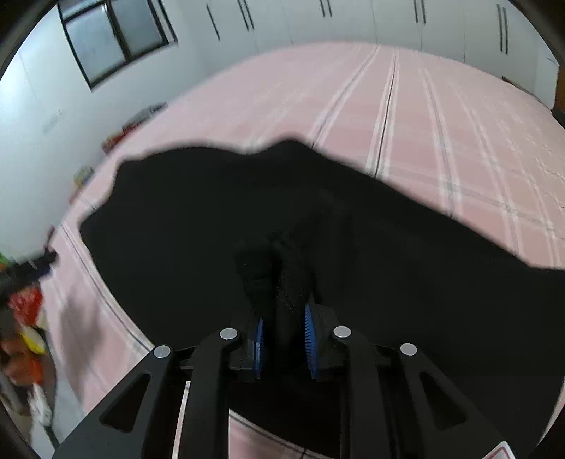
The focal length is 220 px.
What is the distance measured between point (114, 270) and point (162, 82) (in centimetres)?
255.8

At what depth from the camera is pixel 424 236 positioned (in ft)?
0.56

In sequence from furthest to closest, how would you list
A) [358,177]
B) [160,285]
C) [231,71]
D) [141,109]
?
[141,109], [231,71], [358,177], [160,285]

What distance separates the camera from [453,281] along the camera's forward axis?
14.4cm

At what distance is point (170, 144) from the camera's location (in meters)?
0.40

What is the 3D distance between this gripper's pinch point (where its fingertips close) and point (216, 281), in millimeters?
68

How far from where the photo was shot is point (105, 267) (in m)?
0.21

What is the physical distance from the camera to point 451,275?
14.6cm

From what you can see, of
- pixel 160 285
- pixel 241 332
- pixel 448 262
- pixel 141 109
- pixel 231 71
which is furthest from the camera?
pixel 141 109

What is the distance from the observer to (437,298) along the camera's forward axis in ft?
0.47

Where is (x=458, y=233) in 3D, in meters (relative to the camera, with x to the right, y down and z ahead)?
(0.168, -0.005, 0.161)

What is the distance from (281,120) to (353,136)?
0.441 feet

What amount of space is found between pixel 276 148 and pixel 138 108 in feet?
7.79

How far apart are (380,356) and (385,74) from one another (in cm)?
65.7

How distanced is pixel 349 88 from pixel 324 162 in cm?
29.9

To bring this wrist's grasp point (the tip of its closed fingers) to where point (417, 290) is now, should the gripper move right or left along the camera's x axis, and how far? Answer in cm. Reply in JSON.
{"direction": "right", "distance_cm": 10.8}

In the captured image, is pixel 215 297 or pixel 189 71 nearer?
pixel 215 297

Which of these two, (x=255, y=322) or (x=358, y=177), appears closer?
(x=255, y=322)

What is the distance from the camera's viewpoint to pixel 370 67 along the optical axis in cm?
47.7

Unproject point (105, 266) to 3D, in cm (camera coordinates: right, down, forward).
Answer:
(-23.6, 3.7, 21.4)

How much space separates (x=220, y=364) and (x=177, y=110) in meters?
0.78

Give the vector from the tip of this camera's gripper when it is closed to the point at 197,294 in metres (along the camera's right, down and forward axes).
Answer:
(-0.072, 0.009, 0.037)

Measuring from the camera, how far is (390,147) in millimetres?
246

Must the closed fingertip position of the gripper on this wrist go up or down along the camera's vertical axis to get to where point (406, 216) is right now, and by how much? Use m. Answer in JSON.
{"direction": "up", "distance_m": 0.058}

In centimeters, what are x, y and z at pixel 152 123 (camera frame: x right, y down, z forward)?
(-45.9, -40.2, 58.1)

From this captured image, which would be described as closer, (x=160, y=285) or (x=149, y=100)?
(x=160, y=285)

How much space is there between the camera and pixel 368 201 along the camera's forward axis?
0.651ft
